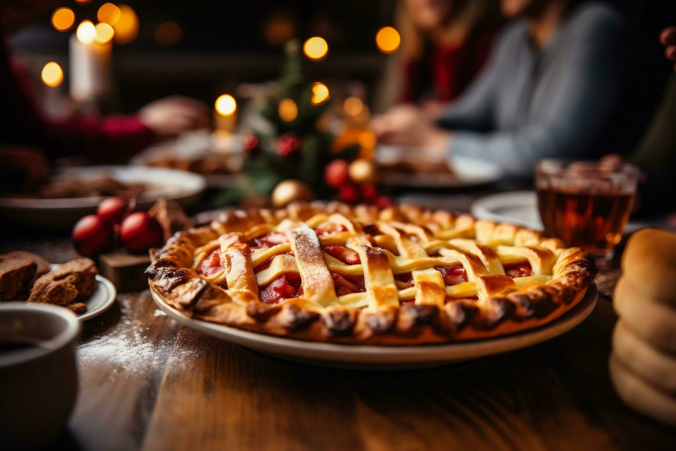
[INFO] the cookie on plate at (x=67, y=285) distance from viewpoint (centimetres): 47
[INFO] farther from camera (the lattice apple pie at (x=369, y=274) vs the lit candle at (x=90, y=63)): lit candle
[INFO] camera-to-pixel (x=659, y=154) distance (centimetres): 93
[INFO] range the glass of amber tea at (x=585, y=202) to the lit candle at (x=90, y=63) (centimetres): 118
